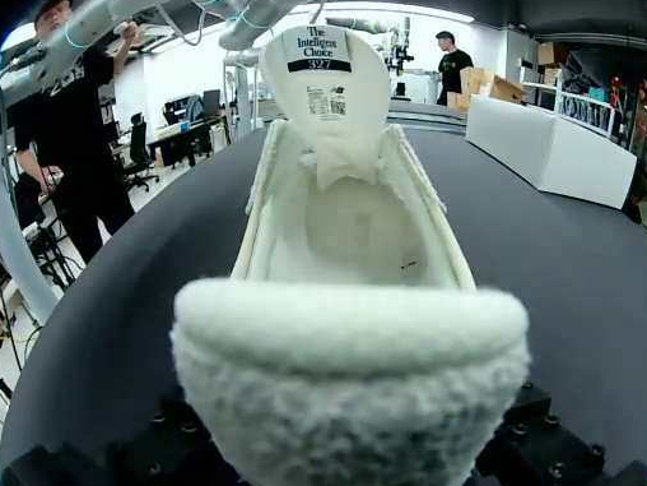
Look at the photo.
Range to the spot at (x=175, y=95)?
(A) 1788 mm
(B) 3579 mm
B
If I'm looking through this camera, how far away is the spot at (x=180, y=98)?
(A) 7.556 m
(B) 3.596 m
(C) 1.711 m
B
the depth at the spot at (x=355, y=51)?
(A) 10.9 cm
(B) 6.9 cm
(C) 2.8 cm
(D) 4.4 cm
A
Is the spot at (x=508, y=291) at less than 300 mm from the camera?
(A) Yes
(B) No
A
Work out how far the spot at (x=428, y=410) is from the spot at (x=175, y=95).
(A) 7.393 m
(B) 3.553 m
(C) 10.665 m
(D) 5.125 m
D
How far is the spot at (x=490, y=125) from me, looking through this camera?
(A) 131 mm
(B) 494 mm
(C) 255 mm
B
